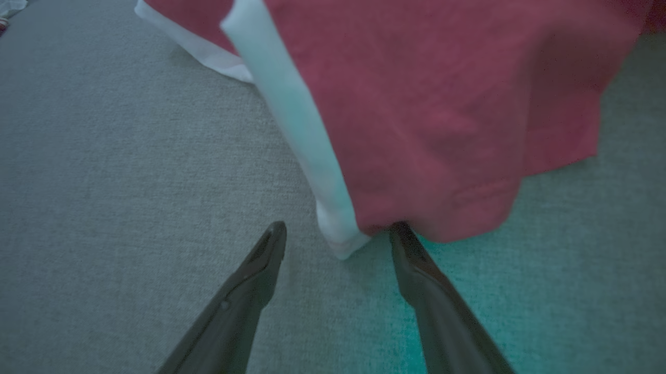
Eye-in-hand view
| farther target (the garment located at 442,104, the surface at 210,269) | The surface at 210,269. |
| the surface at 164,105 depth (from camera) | 6.0 inches. |
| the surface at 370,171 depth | 2.9 inches. |
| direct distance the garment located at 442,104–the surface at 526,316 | 3.2 inches. |
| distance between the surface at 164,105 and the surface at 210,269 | 4.2 inches. |
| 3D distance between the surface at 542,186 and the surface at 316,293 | 4.1 inches. |
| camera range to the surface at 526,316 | 3.6 inches. |
